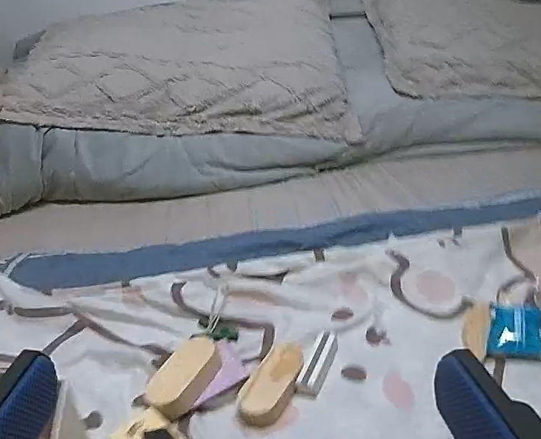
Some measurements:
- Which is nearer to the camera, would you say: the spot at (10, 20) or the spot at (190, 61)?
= spot at (190, 61)
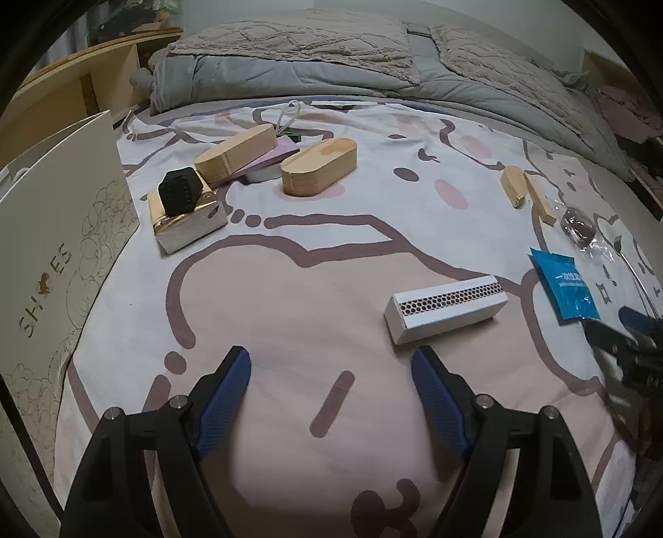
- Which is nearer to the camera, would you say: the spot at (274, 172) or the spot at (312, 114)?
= spot at (274, 172)
